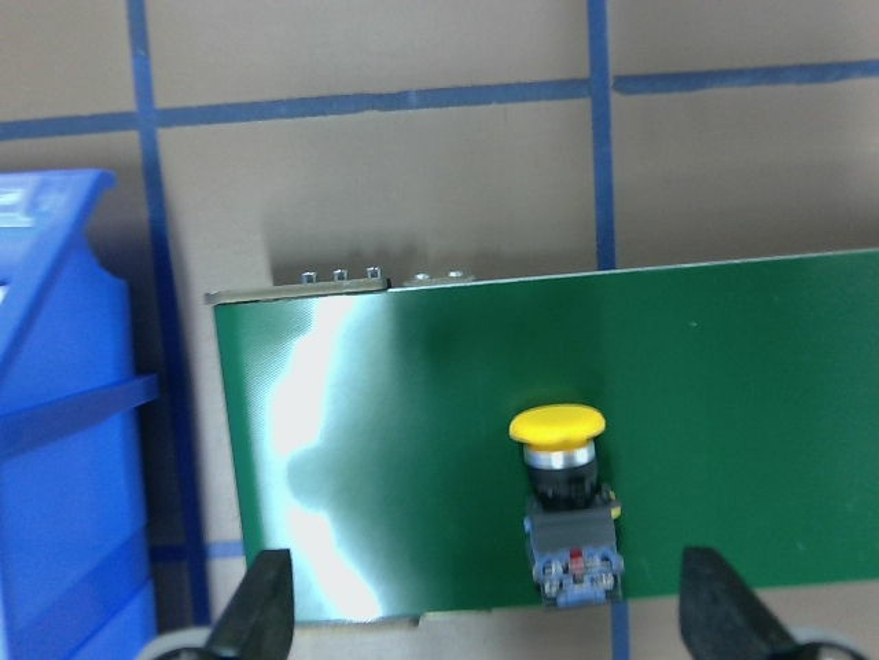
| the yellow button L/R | Right |
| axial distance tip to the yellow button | 112 mm |
